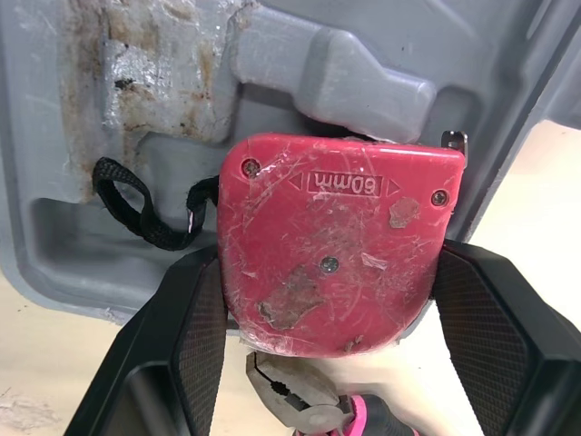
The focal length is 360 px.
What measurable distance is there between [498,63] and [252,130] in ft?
0.228

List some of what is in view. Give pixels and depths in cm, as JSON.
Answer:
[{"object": "red tape measure", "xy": [336, 236], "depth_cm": 8.8}]

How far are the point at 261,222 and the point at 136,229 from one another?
0.135 feet

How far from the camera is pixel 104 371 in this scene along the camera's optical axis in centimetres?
5.9

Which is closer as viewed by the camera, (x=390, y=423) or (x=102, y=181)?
(x=102, y=181)

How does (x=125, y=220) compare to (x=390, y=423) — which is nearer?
(x=125, y=220)

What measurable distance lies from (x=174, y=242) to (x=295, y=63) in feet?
0.198

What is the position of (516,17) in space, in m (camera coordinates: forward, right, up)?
(0.092, 0.058, 0.052)

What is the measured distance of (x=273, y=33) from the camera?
0.083 m

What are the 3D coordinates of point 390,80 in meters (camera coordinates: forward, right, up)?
(0.082, 0.023, 0.032)

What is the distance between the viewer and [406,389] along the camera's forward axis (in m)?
0.180

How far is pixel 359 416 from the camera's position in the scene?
0.161 m

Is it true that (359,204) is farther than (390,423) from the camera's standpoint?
No

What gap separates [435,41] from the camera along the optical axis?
92 mm

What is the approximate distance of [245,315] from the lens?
3.73 inches

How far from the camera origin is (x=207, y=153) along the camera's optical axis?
10.0cm

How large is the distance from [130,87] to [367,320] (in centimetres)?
8.4

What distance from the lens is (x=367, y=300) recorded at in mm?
95
